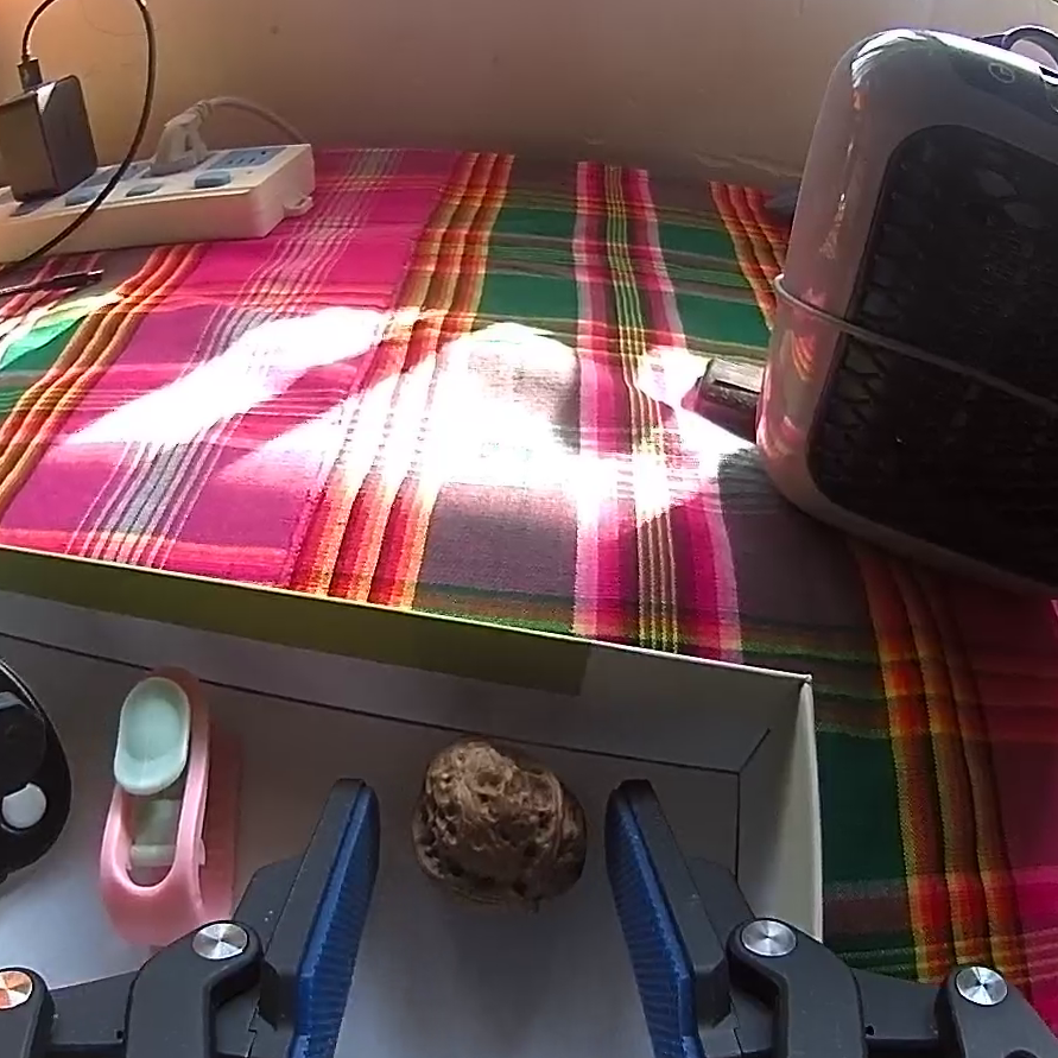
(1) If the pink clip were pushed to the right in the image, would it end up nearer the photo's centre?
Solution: yes
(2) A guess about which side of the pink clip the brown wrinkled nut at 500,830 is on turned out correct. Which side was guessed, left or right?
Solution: right
